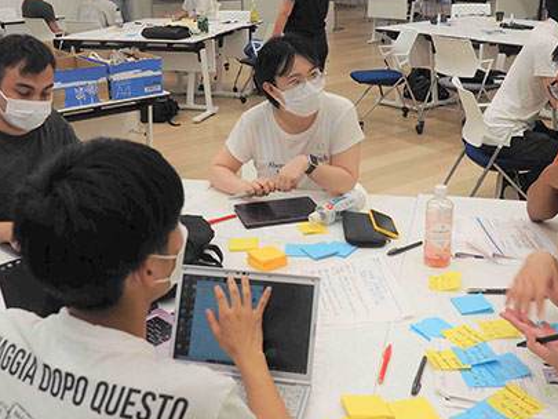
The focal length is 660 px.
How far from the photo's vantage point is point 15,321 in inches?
43.9

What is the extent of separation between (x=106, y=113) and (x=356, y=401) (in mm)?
3693

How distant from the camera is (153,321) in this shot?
5.48ft

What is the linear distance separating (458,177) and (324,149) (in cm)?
254

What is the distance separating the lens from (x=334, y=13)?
482 inches

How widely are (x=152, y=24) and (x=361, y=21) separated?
6.91 meters

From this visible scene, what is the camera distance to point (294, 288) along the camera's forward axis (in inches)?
55.7

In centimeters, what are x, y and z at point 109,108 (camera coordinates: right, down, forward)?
(-117, -70, 462)

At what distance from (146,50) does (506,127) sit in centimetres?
429

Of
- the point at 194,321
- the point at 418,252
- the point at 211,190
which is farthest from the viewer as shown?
the point at 211,190

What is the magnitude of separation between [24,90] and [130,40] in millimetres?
4498

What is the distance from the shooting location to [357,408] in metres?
1.34

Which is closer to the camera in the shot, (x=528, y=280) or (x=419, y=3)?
(x=528, y=280)

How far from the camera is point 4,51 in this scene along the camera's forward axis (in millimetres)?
2342

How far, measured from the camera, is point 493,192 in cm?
463

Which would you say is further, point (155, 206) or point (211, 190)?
point (211, 190)

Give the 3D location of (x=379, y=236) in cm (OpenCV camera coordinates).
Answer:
(32, 9, 207)

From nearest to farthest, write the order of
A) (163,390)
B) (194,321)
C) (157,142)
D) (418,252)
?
(163,390)
(194,321)
(418,252)
(157,142)

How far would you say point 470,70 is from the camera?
5676mm

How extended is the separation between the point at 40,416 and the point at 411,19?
9172mm

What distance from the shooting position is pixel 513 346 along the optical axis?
5.05 ft

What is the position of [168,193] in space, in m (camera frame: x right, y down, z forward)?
(-0.17, -0.02, 1.02)
